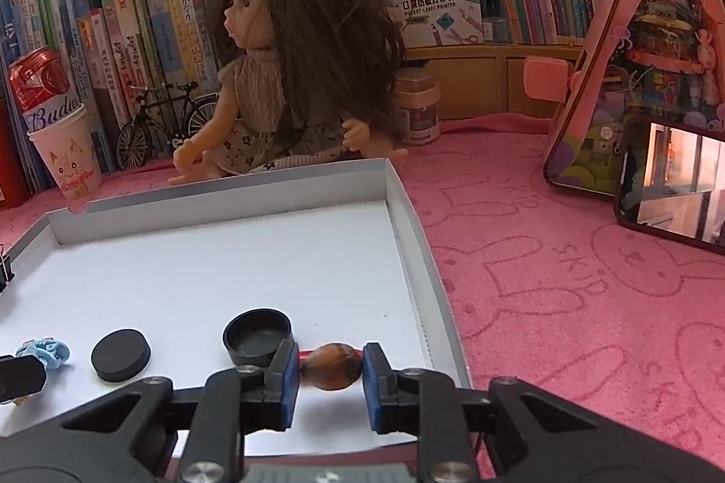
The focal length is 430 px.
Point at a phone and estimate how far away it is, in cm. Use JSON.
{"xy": [688, 187], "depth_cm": 21.3}
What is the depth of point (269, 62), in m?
0.36
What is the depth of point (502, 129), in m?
0.42
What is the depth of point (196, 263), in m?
0.28
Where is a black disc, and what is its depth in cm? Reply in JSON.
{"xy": [120, 355], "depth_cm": 19.8}
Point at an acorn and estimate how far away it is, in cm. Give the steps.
Position in the image: (335, 365)
Edges: (331, 343), (331, 390)
Apparent size = 390 - 343 = 47 px
Actual size ≈ 1.6 cm
Depth = focal length × actual size / apparent size = 430 × 1.6 / 47 = 14.6 cm
